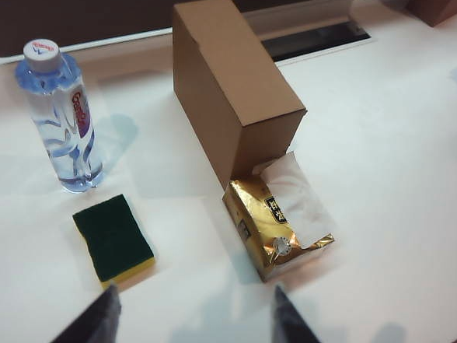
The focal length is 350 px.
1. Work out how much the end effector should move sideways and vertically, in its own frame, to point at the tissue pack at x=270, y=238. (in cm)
6.0 centimeters to the right; 23.3 centimeters down
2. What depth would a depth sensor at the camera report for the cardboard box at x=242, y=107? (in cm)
42.0 centimeters
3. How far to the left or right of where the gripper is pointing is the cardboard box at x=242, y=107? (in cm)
2.2 centimeters to the right
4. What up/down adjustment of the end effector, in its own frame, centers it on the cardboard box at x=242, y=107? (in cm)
7.2 centimeters down
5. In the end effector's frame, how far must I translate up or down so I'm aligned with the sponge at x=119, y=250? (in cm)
24.1 centimeters down
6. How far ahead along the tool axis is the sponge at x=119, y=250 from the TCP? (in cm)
27.0 centimeters
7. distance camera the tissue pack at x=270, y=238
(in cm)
45.6 centimeters
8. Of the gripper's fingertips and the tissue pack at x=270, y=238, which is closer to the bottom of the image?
the gripper's fingertips
